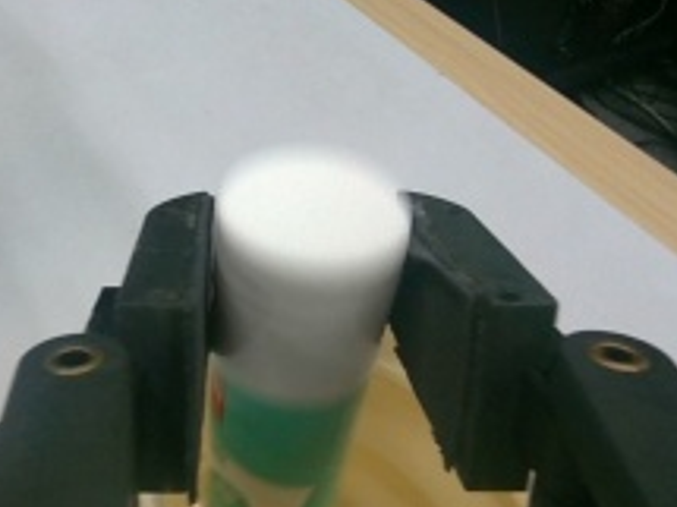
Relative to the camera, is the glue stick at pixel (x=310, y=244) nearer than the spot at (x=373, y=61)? yes
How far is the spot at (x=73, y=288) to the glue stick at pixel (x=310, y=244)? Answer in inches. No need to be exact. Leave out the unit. 7
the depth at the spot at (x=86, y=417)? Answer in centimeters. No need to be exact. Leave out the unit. 6
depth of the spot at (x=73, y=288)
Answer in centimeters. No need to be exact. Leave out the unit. 25
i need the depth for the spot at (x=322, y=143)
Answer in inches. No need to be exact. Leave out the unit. 14
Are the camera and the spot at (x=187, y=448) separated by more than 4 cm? yes
